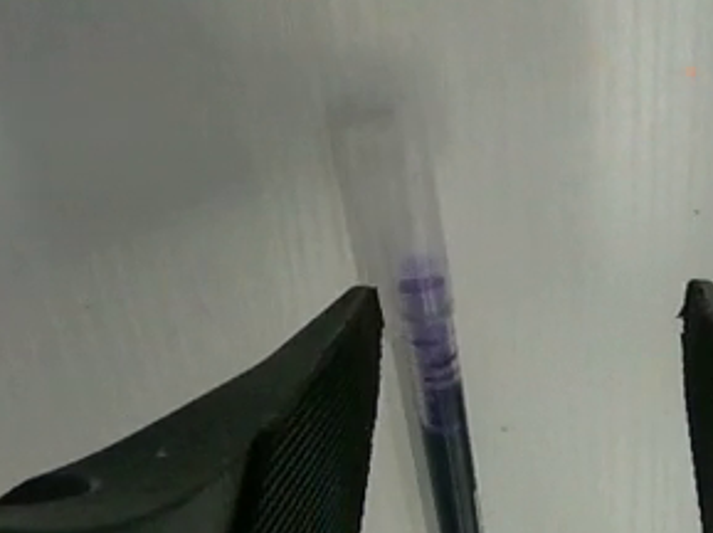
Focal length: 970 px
Q1. How far apart are point x=514, y=129 and point x=548, y=191 in real space, point to point?
A1. approximately 1.6 centimeters

Q2. How far apart are point x=159, y=213 and point x=489, y=228 in real space, point to point?
A2. approximately 6.3 centimeters

Q3. How far apart are point x=514, y=415 and point x=388, y=151 in real space, point to point?
A3. approximately 7.0 centimeters

Q4. At what distance from the camera does point x=514, y=129 appear?
A4. approximately 18.6 centimeters

Q5. Quick one: depth of point x=548, y=191?
A5. approximately 19.4 centimeters

Q6. Please identify which of point x=13, y=20 and point x=514, y=415 is nearest the camera.
A6. point x=13, y=20

Q7. Where along the depth axis is point x=159, y=213, counting from the camera?
A7. approximately 17.1 centimeters

Q8. I'm checking: point x=489, y=228 further than 40 centimeters from the camera? Yes or no?
A8. no

